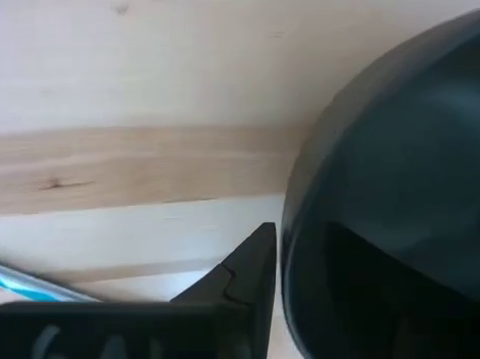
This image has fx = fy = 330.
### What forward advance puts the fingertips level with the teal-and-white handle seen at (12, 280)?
Close to 3.7 cm.

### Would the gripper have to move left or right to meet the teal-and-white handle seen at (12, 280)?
Looks like left.

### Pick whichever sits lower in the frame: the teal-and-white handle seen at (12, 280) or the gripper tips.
In the frame, the teal-and-white handle seen at (12, 280) appears lower than the gripper tips.

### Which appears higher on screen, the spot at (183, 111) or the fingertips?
The spot at (183, 111) is higher in the photo.

